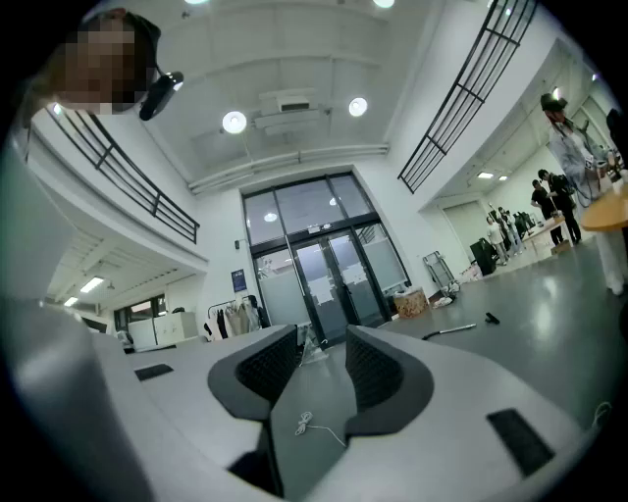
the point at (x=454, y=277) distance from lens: 127.9 inches
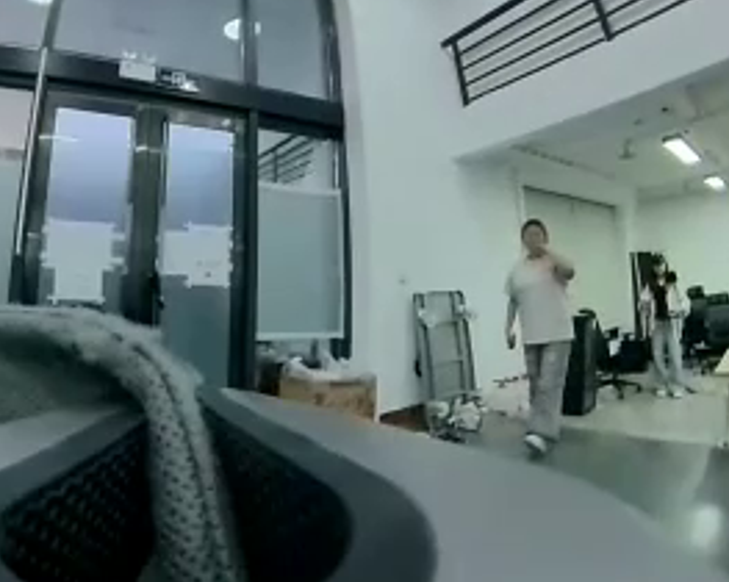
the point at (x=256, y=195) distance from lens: 123.0 inches
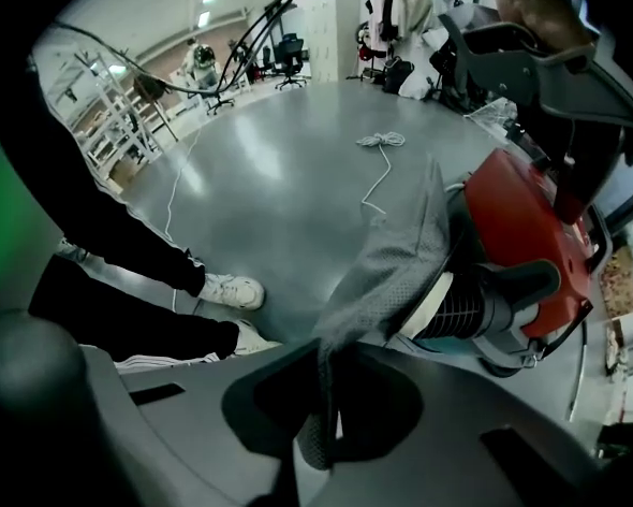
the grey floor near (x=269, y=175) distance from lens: 31.3 inches
